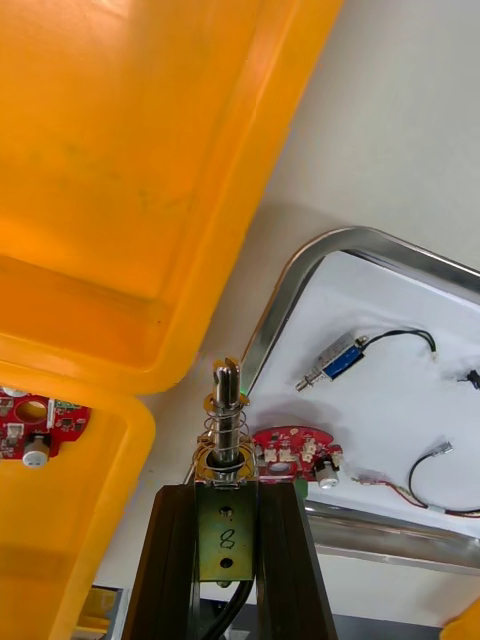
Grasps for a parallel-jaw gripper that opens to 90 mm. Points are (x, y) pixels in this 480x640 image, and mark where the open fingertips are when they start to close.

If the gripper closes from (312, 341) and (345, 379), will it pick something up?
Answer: Yes

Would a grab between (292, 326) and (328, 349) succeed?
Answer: No

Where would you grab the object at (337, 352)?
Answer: [[312, 346], [345, 375]]

